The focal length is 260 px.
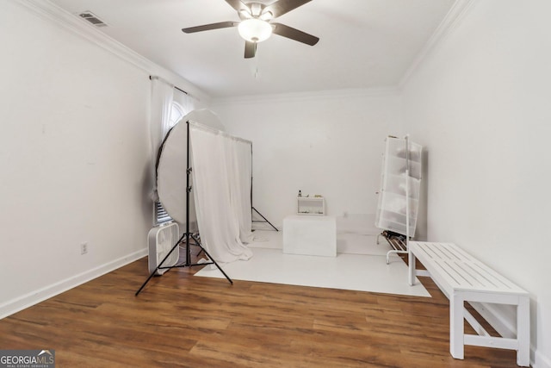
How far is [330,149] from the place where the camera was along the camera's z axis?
5.07 meters

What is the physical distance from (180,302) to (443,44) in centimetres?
375

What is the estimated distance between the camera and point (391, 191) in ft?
11.2

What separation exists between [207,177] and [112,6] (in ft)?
6.20

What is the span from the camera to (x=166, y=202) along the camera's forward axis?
322 cm

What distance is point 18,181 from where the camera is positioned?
7.10ft

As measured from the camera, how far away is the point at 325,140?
508 cm

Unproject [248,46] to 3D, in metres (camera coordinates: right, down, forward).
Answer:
(-0.26, -1.34, 2.50)

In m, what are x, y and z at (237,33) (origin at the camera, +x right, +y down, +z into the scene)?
(-0.43, -1.70, 2.92)

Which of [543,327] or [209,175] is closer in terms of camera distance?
[543,327]

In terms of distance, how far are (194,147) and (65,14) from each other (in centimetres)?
170

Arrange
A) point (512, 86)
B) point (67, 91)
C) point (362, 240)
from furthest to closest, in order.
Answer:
point (362, 240)
point (67, 91)
point (512, 86)

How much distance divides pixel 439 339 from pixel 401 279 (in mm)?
1042

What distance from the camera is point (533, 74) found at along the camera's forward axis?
4.99ft

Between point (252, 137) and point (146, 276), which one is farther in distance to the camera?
point (252, 137)

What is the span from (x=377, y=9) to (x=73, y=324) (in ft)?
12.3

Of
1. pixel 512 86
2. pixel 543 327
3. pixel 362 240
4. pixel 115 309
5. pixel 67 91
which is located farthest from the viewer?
pixel 362 240

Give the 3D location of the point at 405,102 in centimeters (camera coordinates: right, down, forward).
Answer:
(226, -143, 451)

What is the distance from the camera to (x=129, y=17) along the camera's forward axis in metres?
2.61

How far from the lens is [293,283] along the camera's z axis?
2686mm

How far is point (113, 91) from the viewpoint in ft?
10.1

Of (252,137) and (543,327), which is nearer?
(543,327)

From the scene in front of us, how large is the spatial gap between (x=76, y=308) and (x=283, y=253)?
2369 mm
